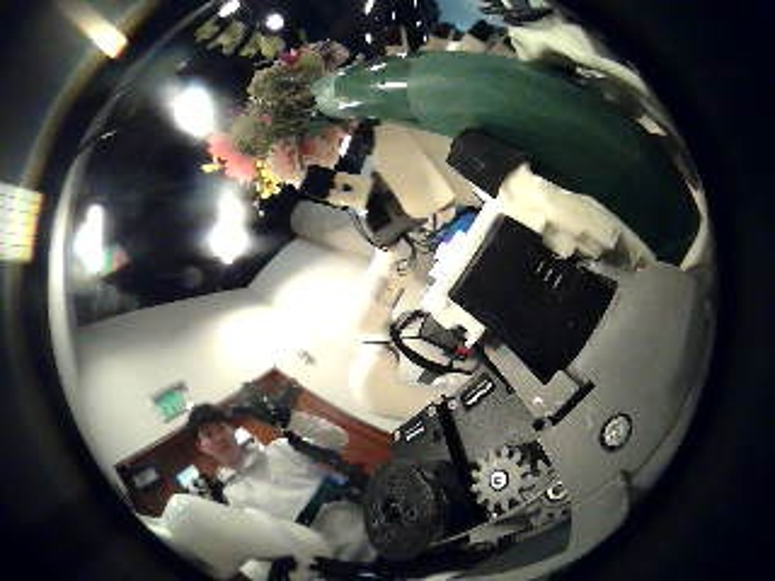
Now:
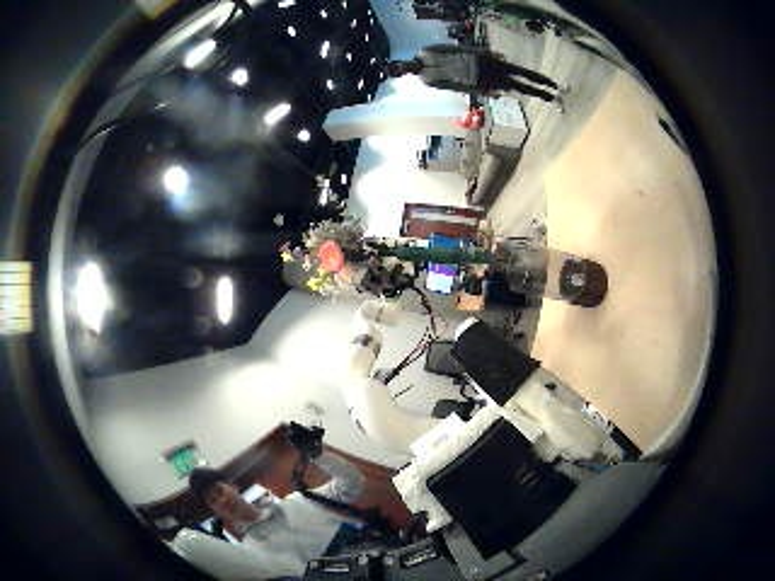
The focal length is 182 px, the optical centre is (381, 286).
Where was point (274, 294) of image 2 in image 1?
[278, 239]
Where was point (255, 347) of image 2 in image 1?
[254, 290]
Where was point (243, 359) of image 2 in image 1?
[241, 301]
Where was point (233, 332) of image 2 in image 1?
[233, 274]
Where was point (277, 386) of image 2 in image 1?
[272, 330]
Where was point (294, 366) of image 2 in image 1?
[291, 312]
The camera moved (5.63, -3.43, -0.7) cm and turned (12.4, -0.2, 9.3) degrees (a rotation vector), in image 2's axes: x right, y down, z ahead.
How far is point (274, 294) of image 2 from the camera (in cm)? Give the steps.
In image 1: (278, 239)
Lens distortion: too large to triangulate
Depth ≈ 318.0 cm
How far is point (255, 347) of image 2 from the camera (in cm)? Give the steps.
In image 1: (254, 290)
Lens distortion: too large to triangulate
Depth ≈ 222.8 cm
